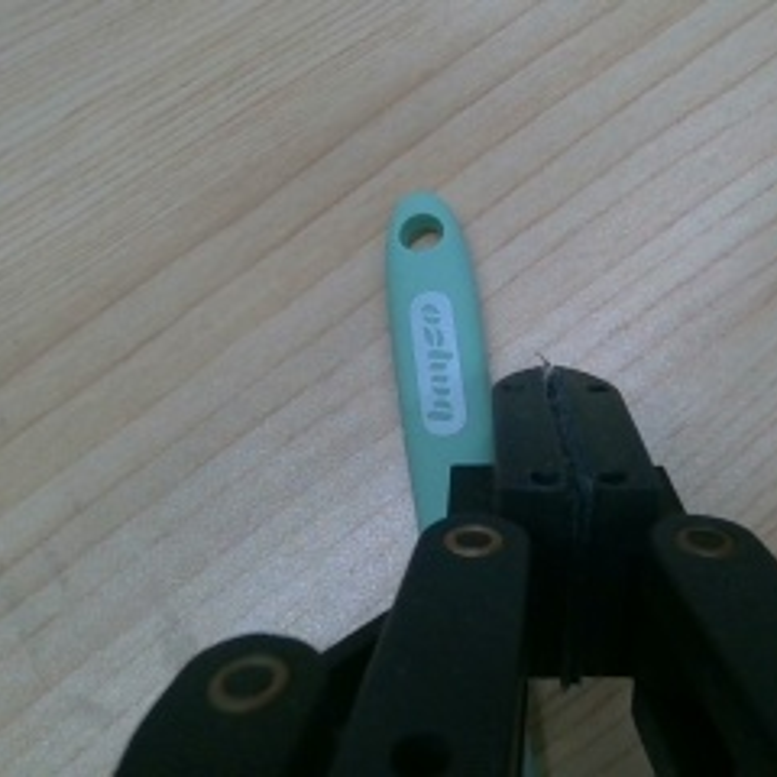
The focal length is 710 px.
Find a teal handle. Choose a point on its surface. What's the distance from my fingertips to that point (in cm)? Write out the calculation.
Where the fingertips would meet: pixel (536, 435), depth ≈ 11.4 cm
Teal handle: pixel (432, 276), depth ≈ 12.0 cm
Ahead = object depth - fingertip depth = 12.0 - 11.4 = 0.6 cm
Right of the fingertips ≈ -1.7 cm
Down from the fingertips ≈ -2.7 cm
Distance = √(ahead² + right² + down²) = √(0.6² + (-1.7)² + (-2.7)²) = 3.2 cm
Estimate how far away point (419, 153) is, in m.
0.134
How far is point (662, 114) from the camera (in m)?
0.131
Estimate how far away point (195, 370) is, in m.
0.125
